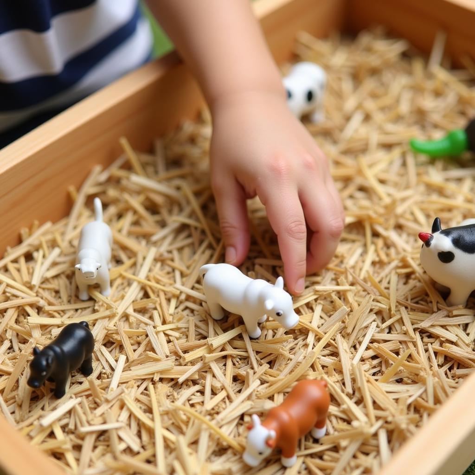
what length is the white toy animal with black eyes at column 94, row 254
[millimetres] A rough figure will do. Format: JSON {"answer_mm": 50}
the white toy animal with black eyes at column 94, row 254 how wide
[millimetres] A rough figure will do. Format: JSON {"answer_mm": 16}
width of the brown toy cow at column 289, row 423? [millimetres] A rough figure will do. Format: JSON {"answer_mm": 22}
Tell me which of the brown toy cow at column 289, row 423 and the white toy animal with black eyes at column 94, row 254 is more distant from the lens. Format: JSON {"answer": "white toy animal with black eyes"}
